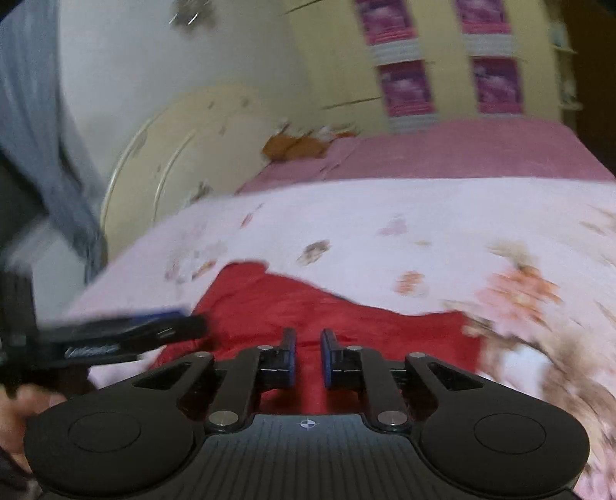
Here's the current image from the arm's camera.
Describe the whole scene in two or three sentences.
A black gripper is held over a bed covered with a white sheet that has a floral print, and a red cloth lies on the bed just in front of it. Behind the bed are a cream curved panel, a pink-covered surface and pale yellow cupboards with purple panels. A grey-blue curtain hangs at the left, and part of a hand is visible at the lower left edge.
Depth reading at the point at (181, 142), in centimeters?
116.0 centimeters.
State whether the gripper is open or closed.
The gripper is open.
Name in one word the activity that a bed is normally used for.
Sleeping
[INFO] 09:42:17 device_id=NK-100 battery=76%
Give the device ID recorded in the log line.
The device ID is NK-100.
